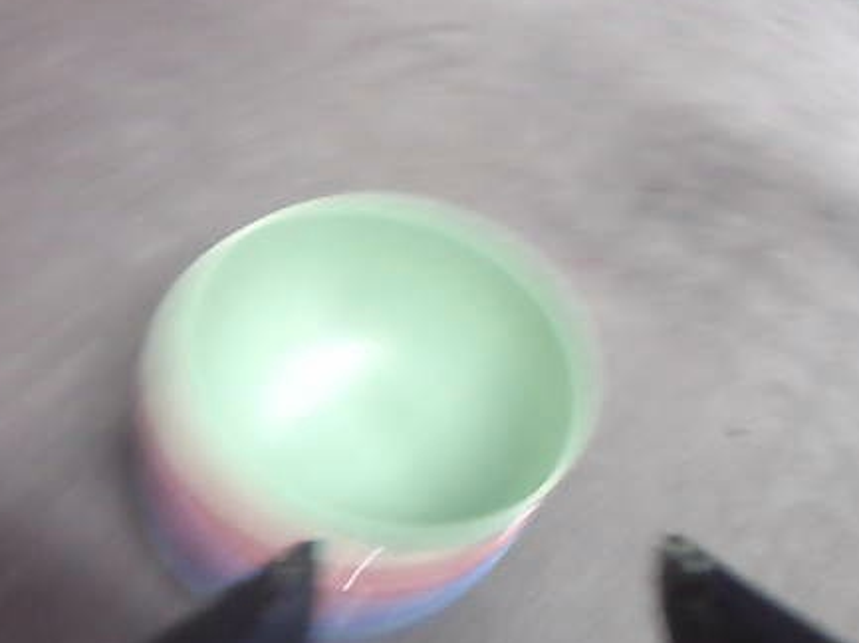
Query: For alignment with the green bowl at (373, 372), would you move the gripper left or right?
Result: left
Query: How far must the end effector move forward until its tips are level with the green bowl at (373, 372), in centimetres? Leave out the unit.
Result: 19.7
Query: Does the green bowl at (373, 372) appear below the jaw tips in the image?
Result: no
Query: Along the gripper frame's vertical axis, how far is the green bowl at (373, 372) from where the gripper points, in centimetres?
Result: down by 3.9
